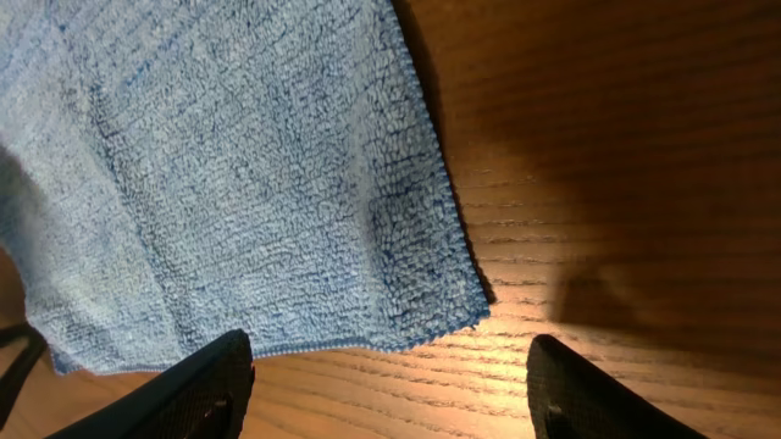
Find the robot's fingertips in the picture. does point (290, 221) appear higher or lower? Higher.
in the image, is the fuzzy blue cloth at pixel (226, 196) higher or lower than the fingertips Higher.
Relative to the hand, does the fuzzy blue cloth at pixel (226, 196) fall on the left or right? Left.
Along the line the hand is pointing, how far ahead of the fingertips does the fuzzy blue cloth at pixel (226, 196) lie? 6.7 centimeters.
